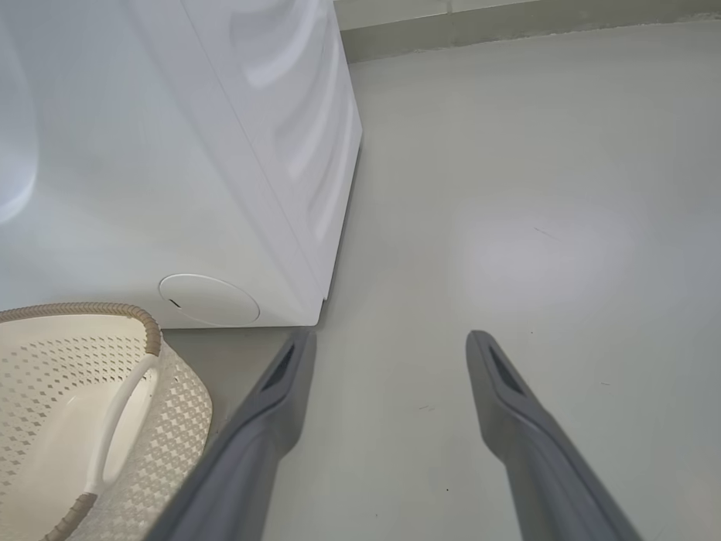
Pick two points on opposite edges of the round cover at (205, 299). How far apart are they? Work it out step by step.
Physical size ≈ 10.8 cm
Edge pixels: (157, 285), (259, 316)
Apparent size = √((259 − 157)² + (316 − 285)²) = 107 px
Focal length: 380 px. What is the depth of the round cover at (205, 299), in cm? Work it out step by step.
Depth = focal length × physical size / apparent size = 380 × 10.8 / 107 = 38.4 cm
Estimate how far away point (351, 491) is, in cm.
34.0
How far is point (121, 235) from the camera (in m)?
0.330
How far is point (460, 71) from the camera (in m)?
0.748
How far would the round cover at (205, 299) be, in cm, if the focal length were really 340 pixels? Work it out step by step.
Depth = focal length × physical size / apparent size = 340 × 10.8 / 107 = 34.3 cm
